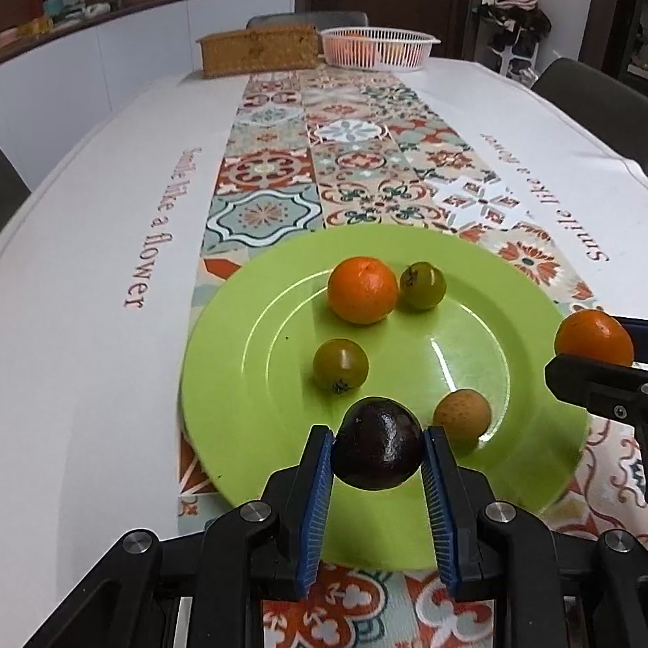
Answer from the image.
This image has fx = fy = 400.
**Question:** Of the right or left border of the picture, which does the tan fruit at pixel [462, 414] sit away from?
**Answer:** left

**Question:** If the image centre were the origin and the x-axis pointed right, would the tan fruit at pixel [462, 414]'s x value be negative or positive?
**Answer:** positive

